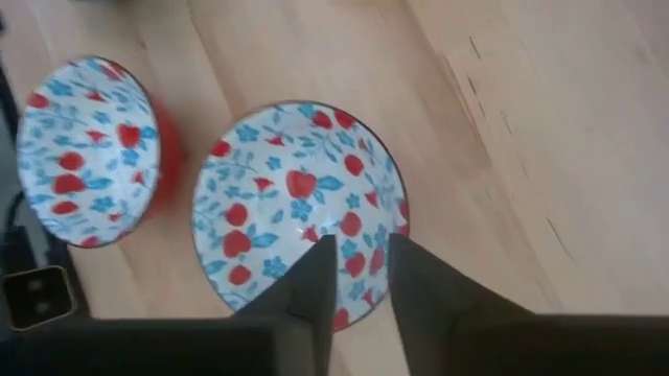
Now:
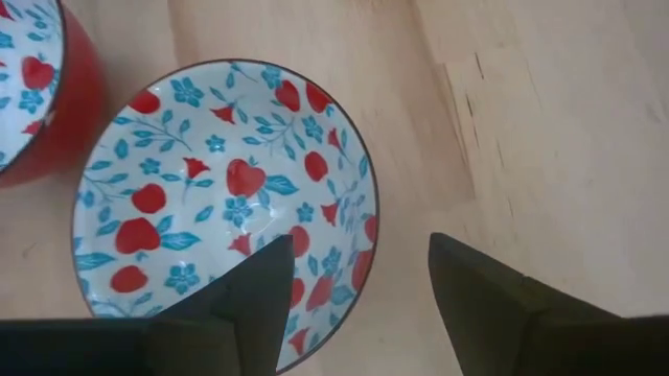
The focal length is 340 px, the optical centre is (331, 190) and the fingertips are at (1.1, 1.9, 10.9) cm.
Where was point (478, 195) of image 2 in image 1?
[492, 159]
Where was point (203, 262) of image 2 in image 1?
[285, 253]
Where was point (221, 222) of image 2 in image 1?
[291, 221]
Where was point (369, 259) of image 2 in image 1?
[406, 232]
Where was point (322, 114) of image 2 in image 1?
[350, 129]
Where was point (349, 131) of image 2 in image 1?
[373, 140]
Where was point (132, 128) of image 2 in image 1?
[215, 169]
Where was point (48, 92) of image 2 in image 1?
[140, 148]
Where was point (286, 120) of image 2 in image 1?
[323, 135]
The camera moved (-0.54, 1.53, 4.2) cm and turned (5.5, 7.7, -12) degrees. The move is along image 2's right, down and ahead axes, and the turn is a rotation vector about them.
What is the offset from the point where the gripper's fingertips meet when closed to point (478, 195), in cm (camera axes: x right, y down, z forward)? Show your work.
Same point in image 1: (492, 159)
Lens distortion: small
With the camera's turn undone = (492, 159) rotated by (-5.5, -7.7, 12) degrees = (439, 220)
Disparity in x = 439 - 478 = -39 px
Pixels from centre = 439 - 331 = 108 px
Depth = (focal length * move right - pixels from centre * move ahead) / disparity = (340 * (-0.54) - 108 * 4.2) / (-39) = (-183.6 - 453.6) / (-39) = -637.2 / (-39) = 16.3 cm
Right of the camera = (x - centre x) * depth / focal length = (478 - 331) * 16.3 / 340 = 7.0 cm
Down from the camera = (y - centre y) * depth / focal length = (195 - 190) * 16.3 / 340 = 0.2 cm
Offset = (right, down, depth) - fingertips = (7.0, 0.2, 16.3) - (1.1, 1.9, 10.9) = (5.9, -1.7, 5.4) cm
If I closed now, would that point be between the fingertips? no
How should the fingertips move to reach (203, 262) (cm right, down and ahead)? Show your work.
Same point in image 1: (285, 253)
Lens distortion: small
With the camera's turn undone = (285, 253) rotated by (-5.5, -7.7, 12) degrees = (220, 273)
Disparity in x = 220 - 203 = 17 px
Pixels from centre = 220 - 331 = -111 px
Depth = (focal length * move right - pixels from centre * move ahead) / disparity = (340 * (-0.54) - (-111) * 4.2) / 17 = (-183.6 - (-466.2)) / 17 = 282.6 / 17 = 16.6 cm
Right of the camera = (x - centre x) * depth / focal length = (203 - 331) * 16.6 / 340 = -6.2 cm
Down from the camera = (y - centre y) * depth / focal length = (262 - 190) * 16.6 / 340 = 3.5 cm
Offset = (right, down, depth) - fingertips = (-6.2, 3.5, 16.6) - (1.1, 1.9, 10.9) = (-7.3, 1.6, 5.7) cm
If I closed now, would that point be between the fingertips? no
